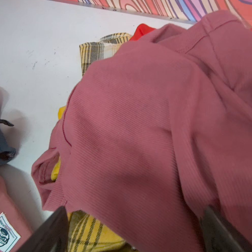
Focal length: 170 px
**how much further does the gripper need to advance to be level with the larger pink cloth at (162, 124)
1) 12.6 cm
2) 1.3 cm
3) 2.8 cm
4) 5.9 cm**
4)

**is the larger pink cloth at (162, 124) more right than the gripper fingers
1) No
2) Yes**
2)

